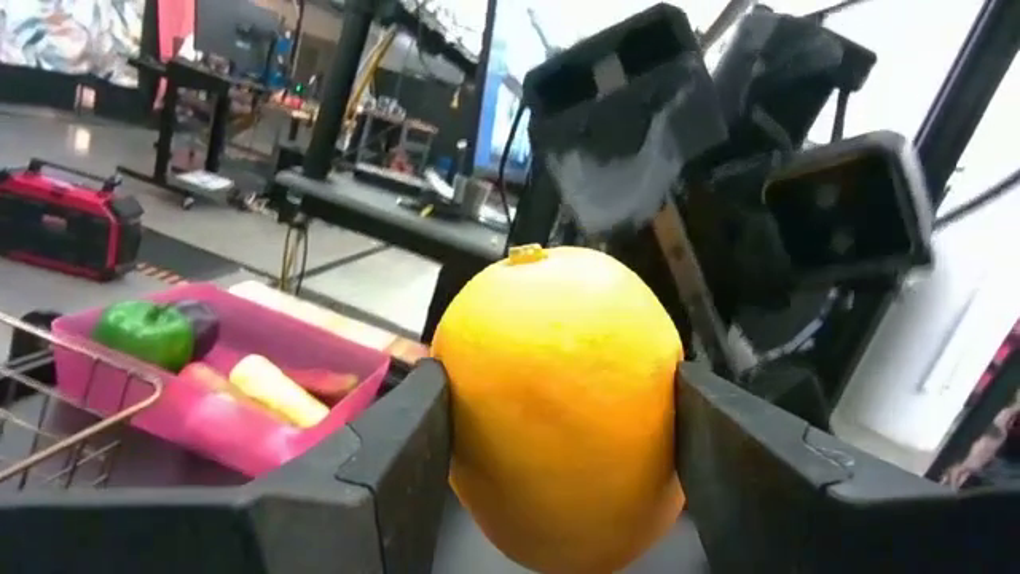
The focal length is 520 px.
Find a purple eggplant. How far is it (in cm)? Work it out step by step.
Pixel: (200, 313)
Endpoints: (191, 300), (209, 351)
Apparent span = sqrt((209 - 191)**2 + (351 - 300)**2) = 54 px
True span ~ 5.9 cm
Depth = focal length * true span / apparent span = 520 * 5.9 / 54 = 56.8 cm
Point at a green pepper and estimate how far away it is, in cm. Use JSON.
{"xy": [144, 327], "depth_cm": 46.5}
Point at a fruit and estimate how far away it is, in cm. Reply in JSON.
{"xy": [558, 348], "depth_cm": 9.6}
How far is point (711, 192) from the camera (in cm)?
20.0
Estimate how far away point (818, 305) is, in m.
0.562
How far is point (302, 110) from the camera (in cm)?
496.2
